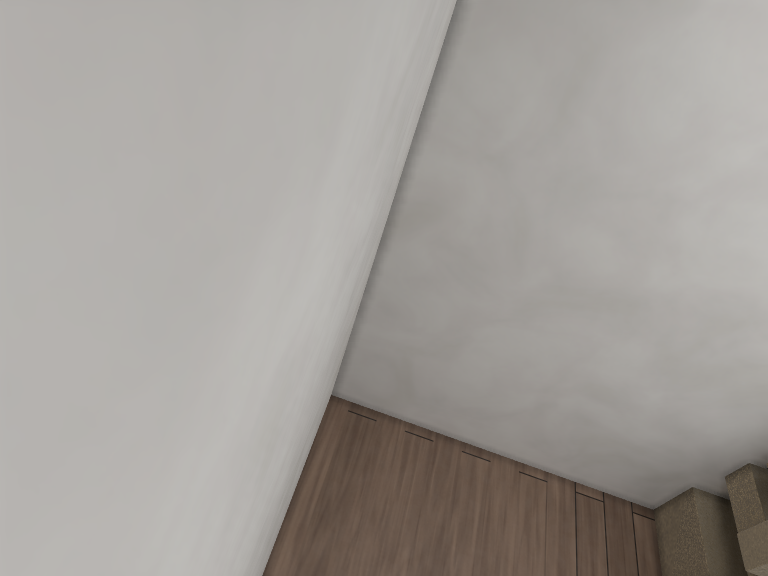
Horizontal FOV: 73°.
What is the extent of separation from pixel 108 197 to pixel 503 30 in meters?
1.279

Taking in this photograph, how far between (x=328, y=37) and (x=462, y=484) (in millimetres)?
2309

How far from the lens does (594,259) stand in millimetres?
1572

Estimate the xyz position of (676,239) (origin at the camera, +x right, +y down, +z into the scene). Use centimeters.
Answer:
(82.3, -13.7, 146.0)

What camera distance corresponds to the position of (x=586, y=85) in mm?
1242

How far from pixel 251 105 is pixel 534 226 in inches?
57.34

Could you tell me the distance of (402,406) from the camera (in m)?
2.363

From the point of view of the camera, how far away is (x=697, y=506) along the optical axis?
2.181 metres

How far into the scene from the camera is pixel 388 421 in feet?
7.934

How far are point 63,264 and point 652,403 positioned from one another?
2172 mm

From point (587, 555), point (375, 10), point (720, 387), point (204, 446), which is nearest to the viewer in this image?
point (204, 446)

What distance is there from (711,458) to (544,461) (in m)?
0.661

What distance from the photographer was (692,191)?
135.5 centimetres

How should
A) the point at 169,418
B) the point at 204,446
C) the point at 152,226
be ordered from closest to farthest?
the point at 152,226 < the point at 169,418 < the point at 204,446

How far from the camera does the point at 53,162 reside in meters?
0.094

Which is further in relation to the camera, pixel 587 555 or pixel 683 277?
pixel 587 555

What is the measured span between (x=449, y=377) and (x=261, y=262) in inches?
76.11

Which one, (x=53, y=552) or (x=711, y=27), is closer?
(x=53, y=552)

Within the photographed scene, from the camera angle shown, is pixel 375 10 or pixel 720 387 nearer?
pixel 375 10

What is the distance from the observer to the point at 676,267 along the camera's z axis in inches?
59.90

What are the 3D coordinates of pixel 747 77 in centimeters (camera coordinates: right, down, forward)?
(80.5, -46.6, 114.9)

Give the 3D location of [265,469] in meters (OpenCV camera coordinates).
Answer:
(-0.151, 0.231, 0.662)

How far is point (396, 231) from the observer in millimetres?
1683
